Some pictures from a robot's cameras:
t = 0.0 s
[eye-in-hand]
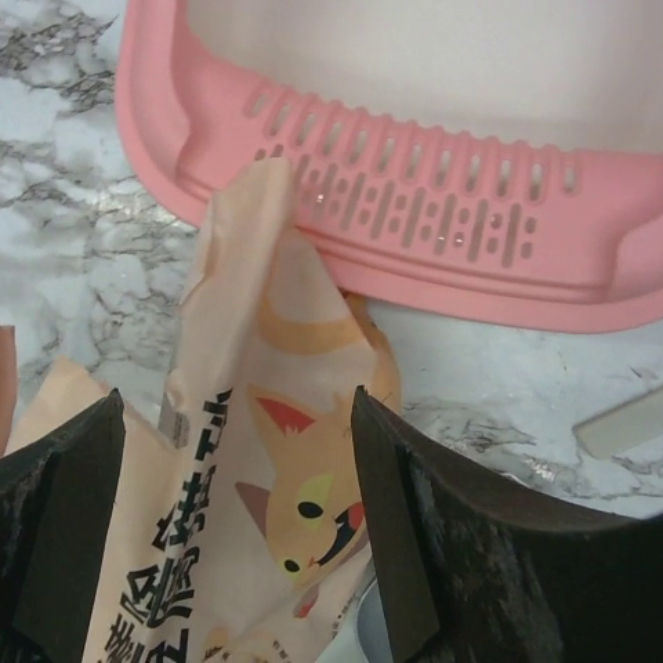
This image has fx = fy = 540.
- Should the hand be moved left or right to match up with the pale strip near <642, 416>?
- Right
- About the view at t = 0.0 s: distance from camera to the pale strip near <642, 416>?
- About 0.291 metres
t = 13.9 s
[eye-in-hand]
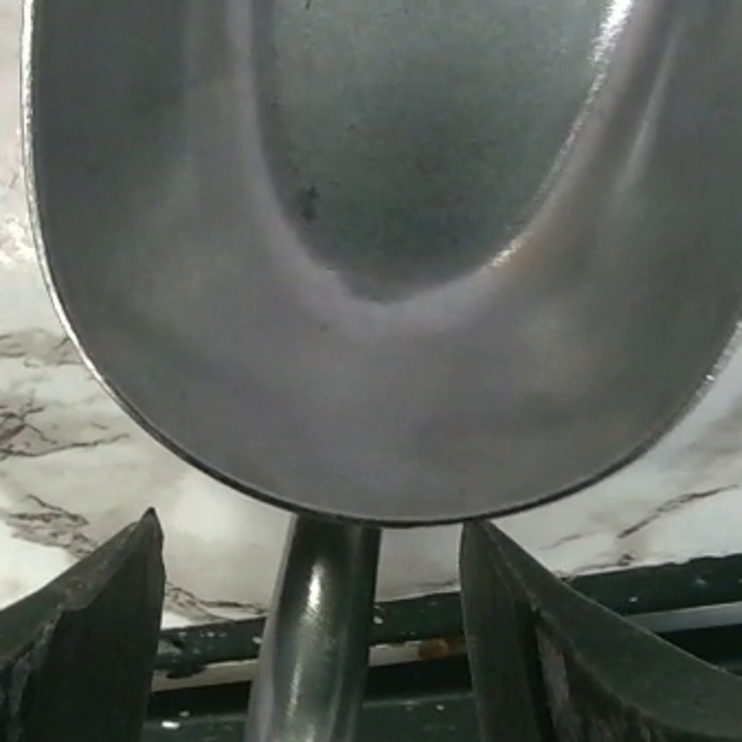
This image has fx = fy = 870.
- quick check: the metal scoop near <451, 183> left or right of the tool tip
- Right
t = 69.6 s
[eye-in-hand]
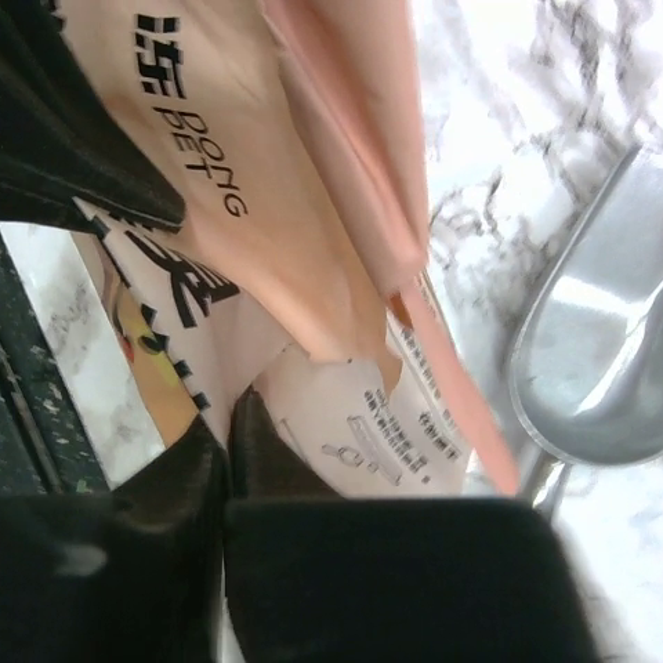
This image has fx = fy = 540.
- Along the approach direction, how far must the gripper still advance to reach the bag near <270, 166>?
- About 0.020 metres
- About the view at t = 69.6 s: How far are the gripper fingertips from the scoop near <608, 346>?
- About 0.211 metres
